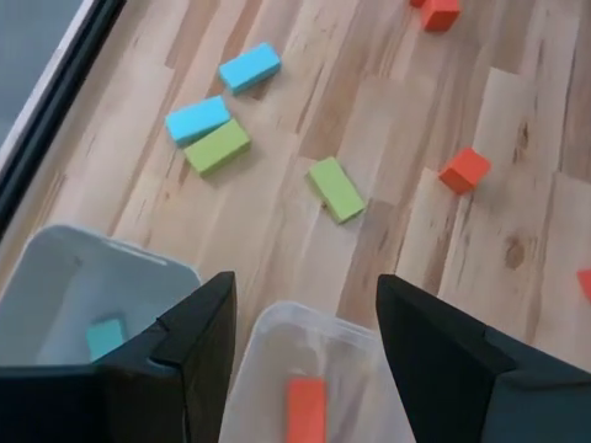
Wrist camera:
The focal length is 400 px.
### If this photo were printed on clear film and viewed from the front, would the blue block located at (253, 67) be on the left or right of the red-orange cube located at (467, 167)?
left

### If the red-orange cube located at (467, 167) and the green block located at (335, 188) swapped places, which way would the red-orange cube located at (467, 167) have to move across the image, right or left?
left

